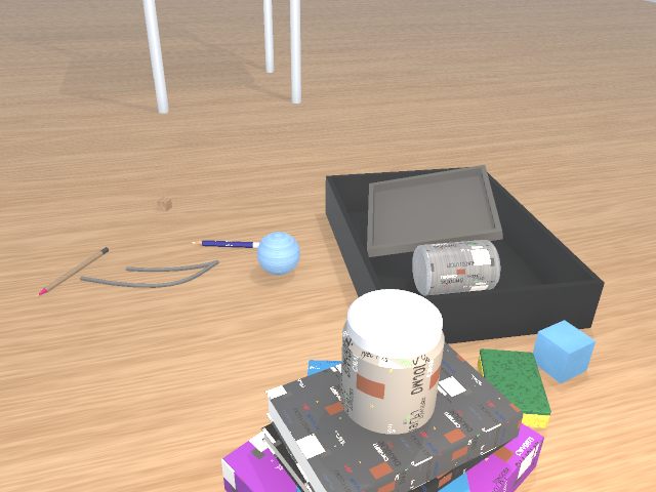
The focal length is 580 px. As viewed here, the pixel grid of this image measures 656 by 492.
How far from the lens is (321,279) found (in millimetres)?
890

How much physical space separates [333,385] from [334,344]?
20.9 centimetres

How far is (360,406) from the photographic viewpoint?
48.8cm

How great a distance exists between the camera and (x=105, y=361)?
0.72 meters

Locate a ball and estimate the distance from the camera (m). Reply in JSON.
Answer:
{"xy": [278, 253], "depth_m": 0.857}

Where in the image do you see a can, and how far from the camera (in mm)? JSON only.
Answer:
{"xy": [455, 267], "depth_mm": 811}

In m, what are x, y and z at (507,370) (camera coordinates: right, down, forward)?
(0.212, 0.147, 0.681)

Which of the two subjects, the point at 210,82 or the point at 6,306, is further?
the point at 210,82

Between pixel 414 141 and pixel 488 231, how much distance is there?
617mm

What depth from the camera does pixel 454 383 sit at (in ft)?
1.81

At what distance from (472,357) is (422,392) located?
11.24 inches

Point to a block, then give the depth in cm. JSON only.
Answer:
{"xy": [563, 351], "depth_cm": 68.2}

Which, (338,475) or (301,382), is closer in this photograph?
(338,475)

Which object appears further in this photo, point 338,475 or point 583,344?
point 583,344

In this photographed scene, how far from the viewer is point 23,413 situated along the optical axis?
64.8 cm

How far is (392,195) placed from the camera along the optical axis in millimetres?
1005

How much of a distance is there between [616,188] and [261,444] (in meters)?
0.97

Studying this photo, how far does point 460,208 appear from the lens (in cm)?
93.0

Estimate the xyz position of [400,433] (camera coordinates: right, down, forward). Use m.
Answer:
(0.061, 0.159, 0.490)

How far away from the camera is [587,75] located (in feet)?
6.65
